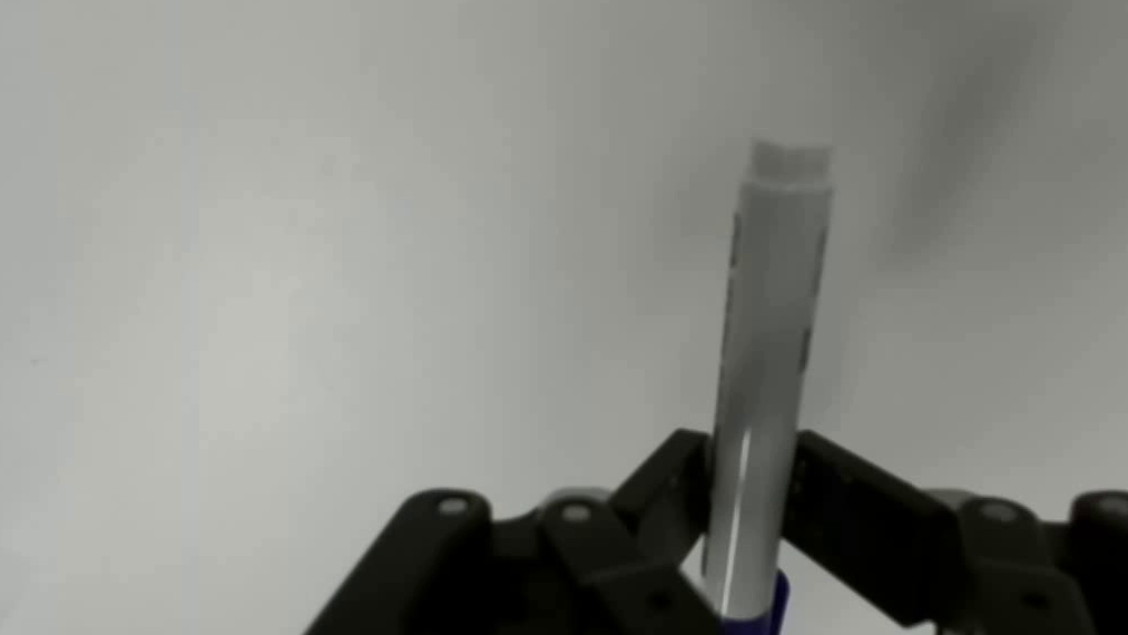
Operator: How far does the camera sit from the slender pen in centimetres? A rough figure will do.
Robot: Somewhere near 14 centimetres.
Operator: Determine whether the slender pen is narrower than 3 centimetres. (Y/N)
Robot: Y
